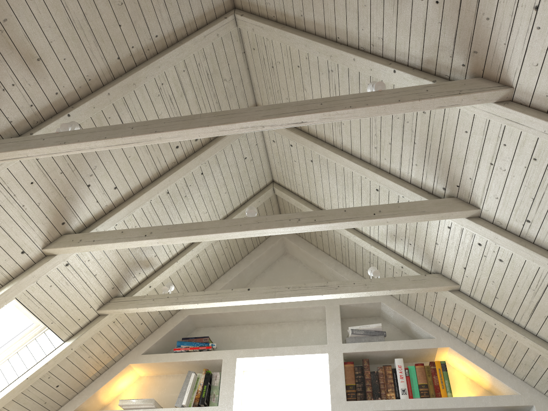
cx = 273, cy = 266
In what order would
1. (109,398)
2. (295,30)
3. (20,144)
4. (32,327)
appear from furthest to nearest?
1. (109,398)
2. (32,327)
3. (295,30)
4. (20,144)

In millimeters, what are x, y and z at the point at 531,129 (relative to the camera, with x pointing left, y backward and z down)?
(-879, -1606, -469)

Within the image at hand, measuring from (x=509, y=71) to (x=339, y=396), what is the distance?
1.95 metres

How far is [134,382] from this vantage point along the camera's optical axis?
3346 mm

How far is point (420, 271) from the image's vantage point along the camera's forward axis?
2701 millimetres

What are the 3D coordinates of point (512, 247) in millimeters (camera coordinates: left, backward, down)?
(-1029, -2032, -83)

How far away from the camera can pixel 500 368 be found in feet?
9.13

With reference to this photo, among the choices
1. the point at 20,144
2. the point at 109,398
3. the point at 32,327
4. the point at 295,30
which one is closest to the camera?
the point at 20,144

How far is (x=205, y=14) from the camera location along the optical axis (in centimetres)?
230

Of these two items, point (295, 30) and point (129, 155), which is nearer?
point (295, 30)

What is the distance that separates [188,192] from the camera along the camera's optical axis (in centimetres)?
285

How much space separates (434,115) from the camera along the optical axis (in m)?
1.92

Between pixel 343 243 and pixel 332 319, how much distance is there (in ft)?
1.70

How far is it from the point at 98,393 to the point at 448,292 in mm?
2318

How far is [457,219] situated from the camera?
2165mm

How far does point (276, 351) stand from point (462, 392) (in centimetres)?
119

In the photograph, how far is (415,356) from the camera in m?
3.02

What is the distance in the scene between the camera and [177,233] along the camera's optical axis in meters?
2.29

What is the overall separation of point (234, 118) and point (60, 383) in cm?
215

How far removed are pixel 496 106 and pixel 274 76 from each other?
126 centimetres

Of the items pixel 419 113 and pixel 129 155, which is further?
pixel 129 155

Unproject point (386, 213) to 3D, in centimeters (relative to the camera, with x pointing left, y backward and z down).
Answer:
(-51, -215, -24)

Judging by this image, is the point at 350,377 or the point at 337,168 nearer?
the point at 337,168
